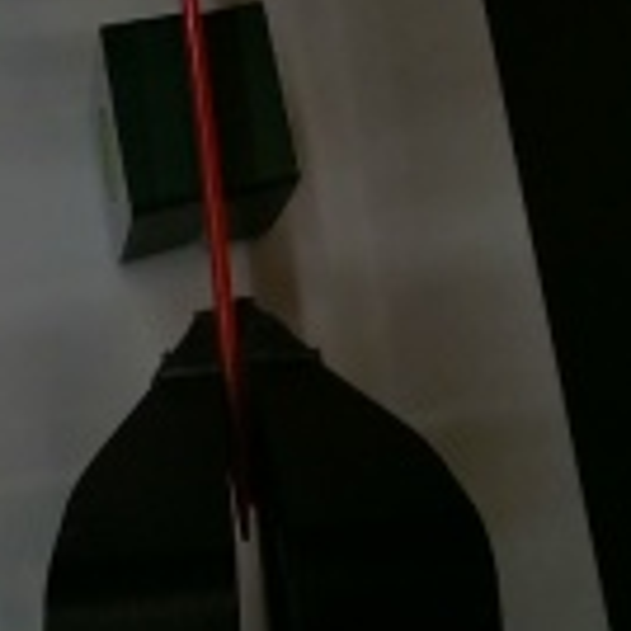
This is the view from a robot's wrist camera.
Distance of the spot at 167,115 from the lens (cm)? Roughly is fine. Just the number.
15
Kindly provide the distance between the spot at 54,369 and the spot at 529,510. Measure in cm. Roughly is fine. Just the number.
12
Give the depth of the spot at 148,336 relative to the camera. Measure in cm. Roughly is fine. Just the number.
17
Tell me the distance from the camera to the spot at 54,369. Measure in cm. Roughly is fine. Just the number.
17
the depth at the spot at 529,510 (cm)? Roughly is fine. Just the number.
19
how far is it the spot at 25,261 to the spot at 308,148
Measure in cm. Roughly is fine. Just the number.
8
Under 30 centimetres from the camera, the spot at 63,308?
yep
